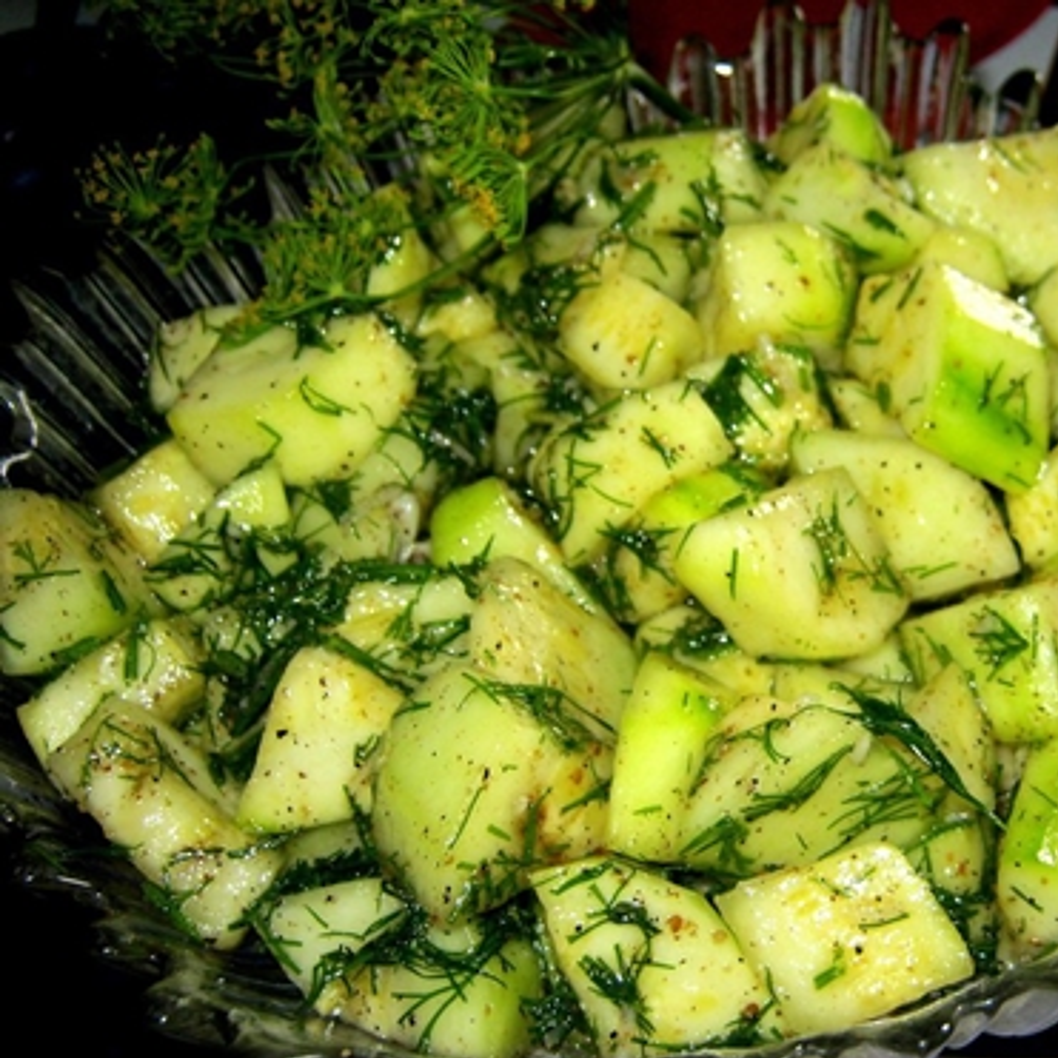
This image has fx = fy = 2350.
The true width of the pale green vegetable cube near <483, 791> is 2.8 cm.
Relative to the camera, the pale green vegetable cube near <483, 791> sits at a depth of 30.4 cm.
